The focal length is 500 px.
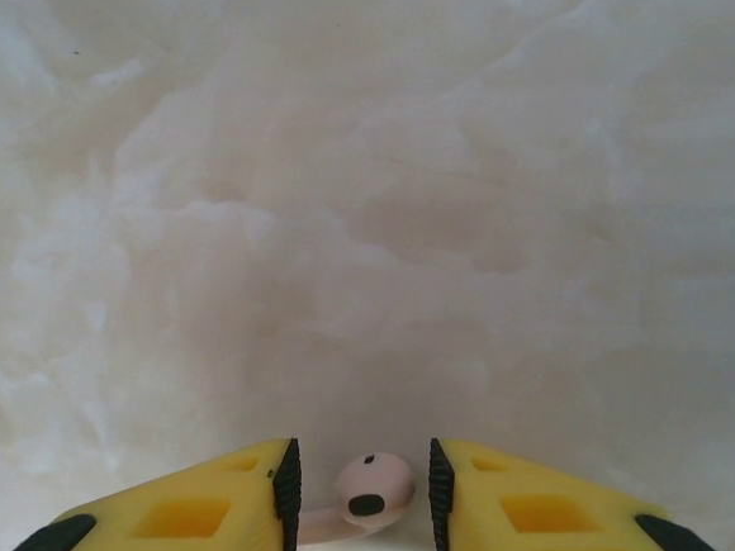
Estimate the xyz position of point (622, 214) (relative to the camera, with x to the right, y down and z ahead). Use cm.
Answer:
(4.8, -1.1, 9.4)

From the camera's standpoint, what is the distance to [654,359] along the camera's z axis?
9.3 cm

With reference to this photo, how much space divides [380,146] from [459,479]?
0.211 ft

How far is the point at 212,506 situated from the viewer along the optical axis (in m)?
0.07

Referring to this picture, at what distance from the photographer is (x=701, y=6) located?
92mm

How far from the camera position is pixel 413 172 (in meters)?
0.10

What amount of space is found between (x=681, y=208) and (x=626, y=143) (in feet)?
0.05

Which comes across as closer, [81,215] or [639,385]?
[639,385]

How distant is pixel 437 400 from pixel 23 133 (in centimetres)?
11.4

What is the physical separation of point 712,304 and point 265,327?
87 millimetres

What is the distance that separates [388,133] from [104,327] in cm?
7.7

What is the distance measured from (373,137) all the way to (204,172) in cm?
3.8

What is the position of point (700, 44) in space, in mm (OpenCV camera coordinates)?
(61, -43, 91)

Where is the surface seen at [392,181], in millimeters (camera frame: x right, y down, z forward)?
(5, -19, 101)

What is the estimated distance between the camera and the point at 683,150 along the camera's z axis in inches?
3.62

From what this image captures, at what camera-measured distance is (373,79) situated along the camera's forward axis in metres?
0.10

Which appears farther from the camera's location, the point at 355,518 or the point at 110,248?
the point at 110,248

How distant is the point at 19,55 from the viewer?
0.12 metres

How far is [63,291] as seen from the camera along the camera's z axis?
11.5cm

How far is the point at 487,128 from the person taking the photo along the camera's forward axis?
0.10m
